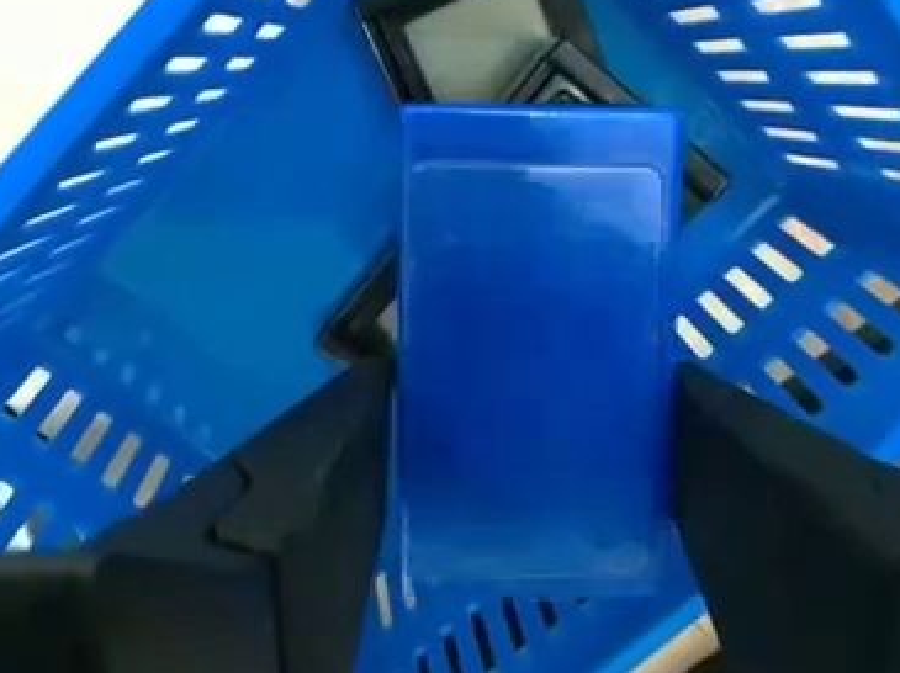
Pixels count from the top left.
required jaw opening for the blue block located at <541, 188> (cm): 3.2
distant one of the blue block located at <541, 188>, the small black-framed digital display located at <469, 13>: small black-framed digital display
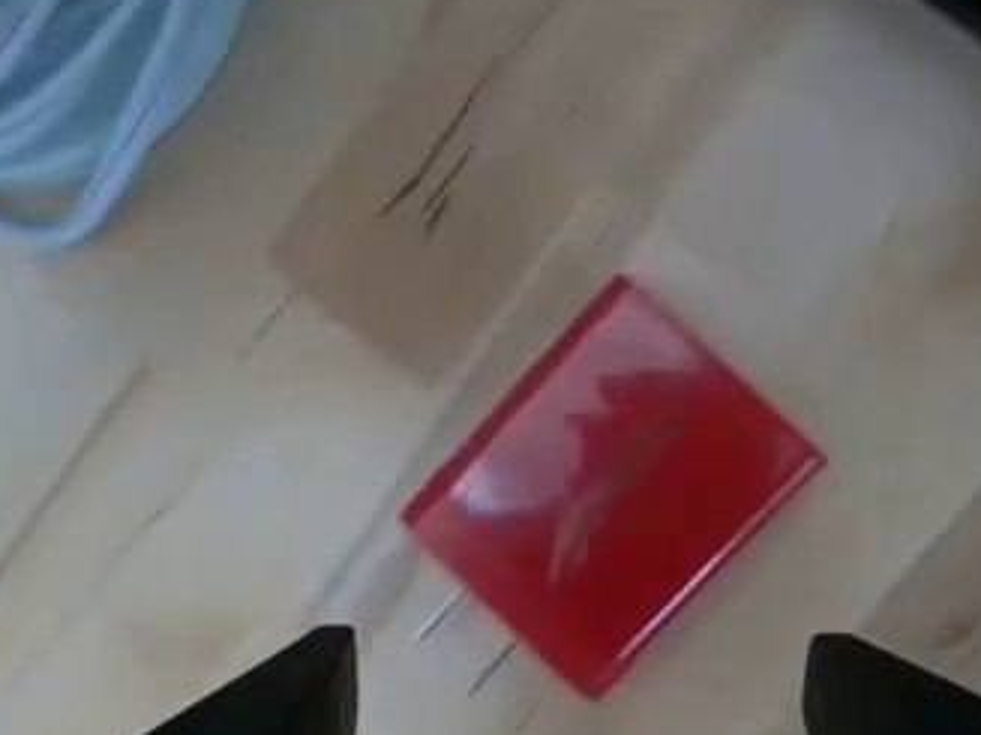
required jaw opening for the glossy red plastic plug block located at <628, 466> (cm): 5.8
